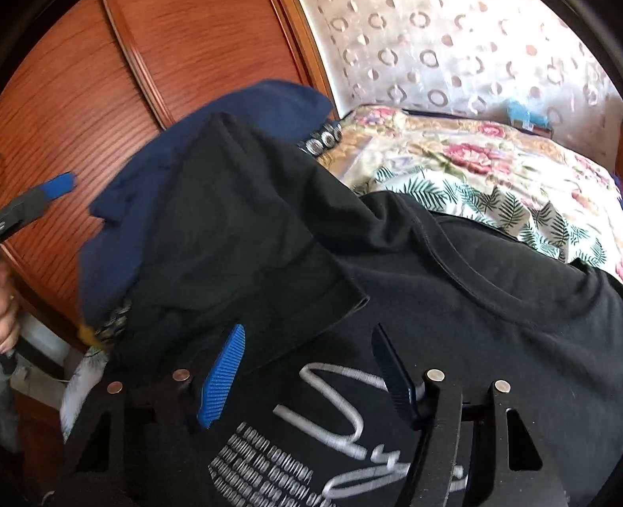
* **depth order the spot at 388,270 vs the spot at 435,158 - farther:** the spot at 435,158
* **farther-by the spot at 334,70 vs the spot at 378,455:** 151.6 centimetres
* **the black T-shirt at 449,280 z-depth:** 14.8 centimetres
* **farther object (the spot at 451,225 | the spot at 472,190):** the spot at 472,190
* **the spot at 413,261 distance to camera:** 16.8 centimetres
* **3D dist the spot at 472,190 to the black T-shirt at 449,280:** 53.8 centimetres
